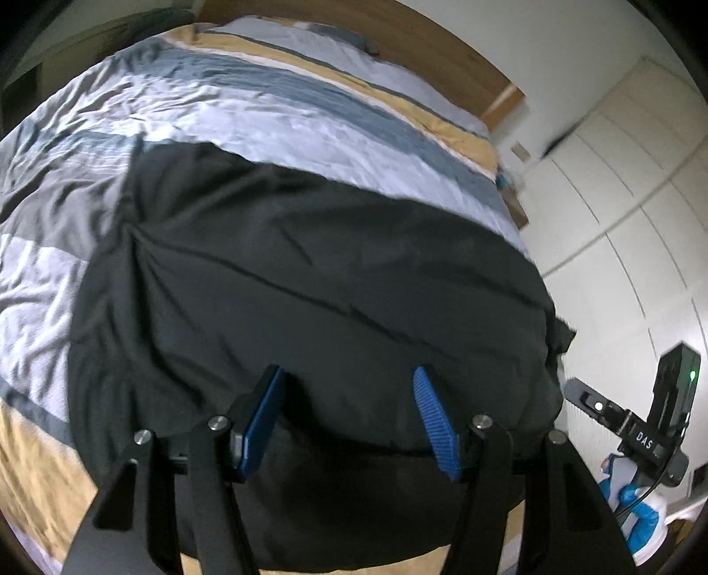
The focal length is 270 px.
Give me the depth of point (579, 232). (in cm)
It's 111.3 cm away.
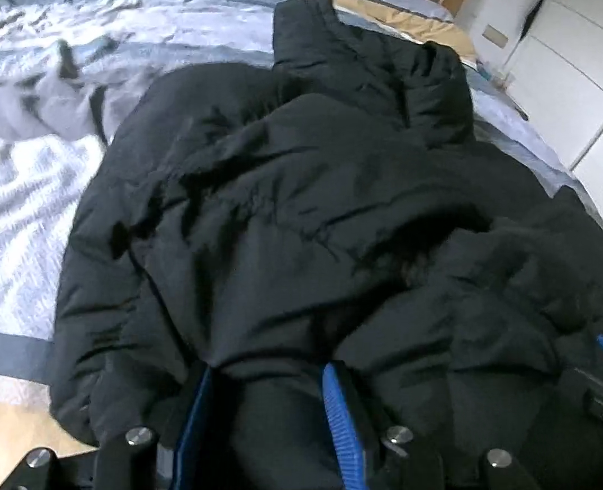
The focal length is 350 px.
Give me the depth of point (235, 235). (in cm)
It's 13.3 cm away.
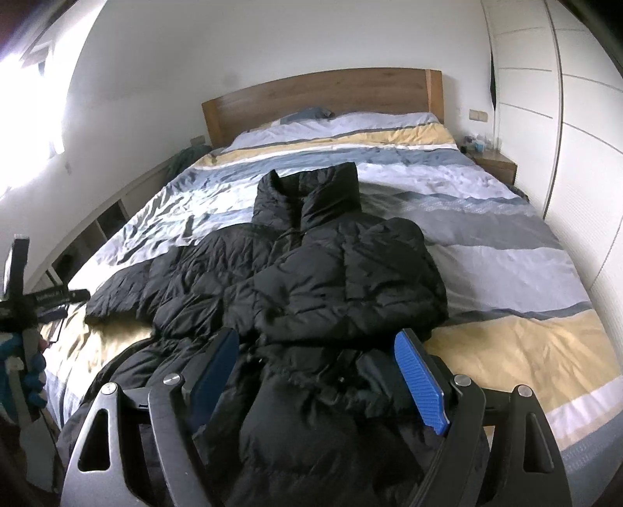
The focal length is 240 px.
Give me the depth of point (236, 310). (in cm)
It's 33.3 cm away.
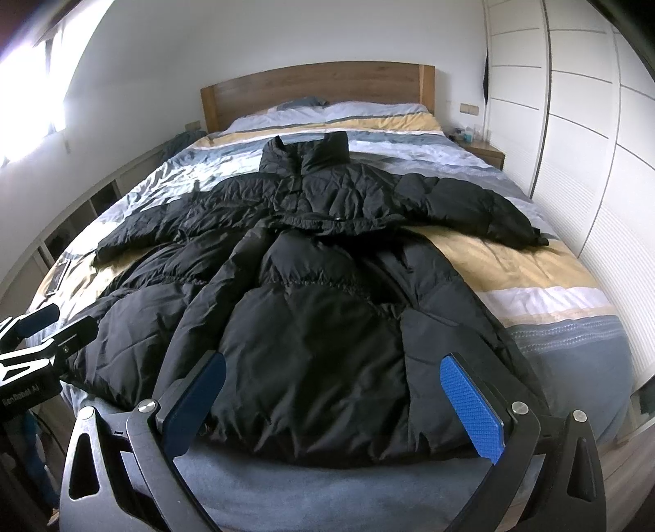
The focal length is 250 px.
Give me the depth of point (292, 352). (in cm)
It's 19.4 cm away.
